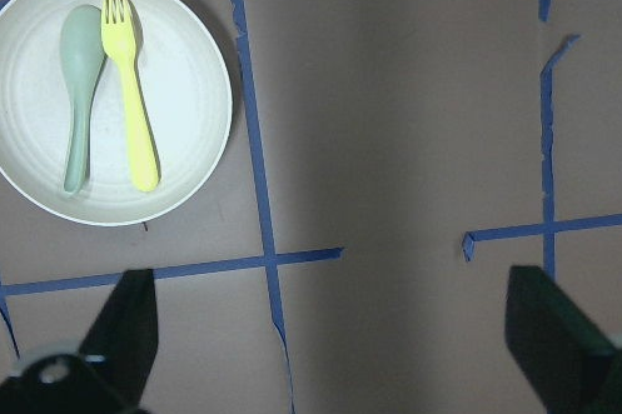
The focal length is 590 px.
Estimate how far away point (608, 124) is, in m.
0.48
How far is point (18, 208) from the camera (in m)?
0.49
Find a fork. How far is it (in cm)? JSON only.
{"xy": [118, 34], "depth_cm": 44.7}
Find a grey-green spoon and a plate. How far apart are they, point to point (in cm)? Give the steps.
Grey-green spoon: pixel (81, 53), depth ~ 45.3 cm
Plate: pixel (20, 100), depth ~ 47.0 cm
Offset across the image ~ 6.6 cm
Depth offset = 47.0 - 45.3 = 1.7 cm
Total distance = sqrt(offset across the image**2 + depth offset**2) = sqrt(6.6**2 + 1.7**2) = 6.8 cm
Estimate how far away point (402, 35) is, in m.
0.46
